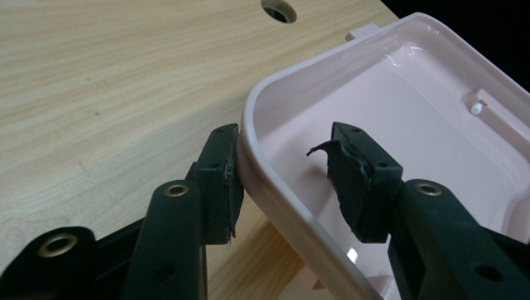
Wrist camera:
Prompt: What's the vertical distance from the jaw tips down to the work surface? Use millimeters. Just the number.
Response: 91

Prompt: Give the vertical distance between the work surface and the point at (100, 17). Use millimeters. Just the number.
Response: 0

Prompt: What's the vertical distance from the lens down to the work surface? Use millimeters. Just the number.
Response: 180

